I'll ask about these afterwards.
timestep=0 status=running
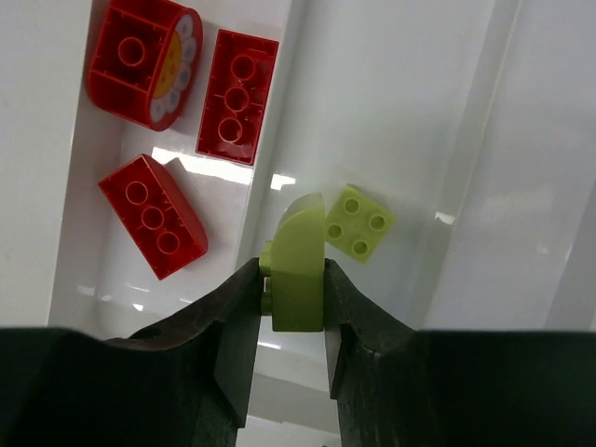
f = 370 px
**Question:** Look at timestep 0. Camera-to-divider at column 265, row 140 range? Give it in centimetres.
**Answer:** The depth is 18.4 centimeters.

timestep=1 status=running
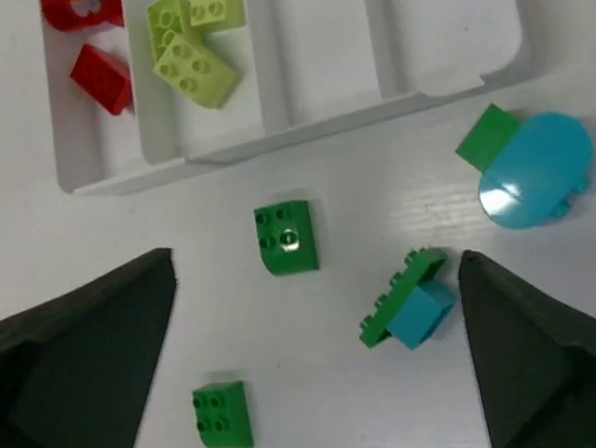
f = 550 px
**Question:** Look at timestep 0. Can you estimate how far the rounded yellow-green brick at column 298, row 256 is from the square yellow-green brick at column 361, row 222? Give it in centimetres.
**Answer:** It comes to 6.9 centimeters.

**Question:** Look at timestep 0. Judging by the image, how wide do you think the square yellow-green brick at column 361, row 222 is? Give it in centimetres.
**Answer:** Approximately 3.1 centimeters.

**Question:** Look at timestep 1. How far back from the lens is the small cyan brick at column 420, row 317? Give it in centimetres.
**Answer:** I'd say 29.5 centimeters.

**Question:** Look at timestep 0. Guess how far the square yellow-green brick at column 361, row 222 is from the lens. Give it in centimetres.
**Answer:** 19.1 centimeters, roughly.

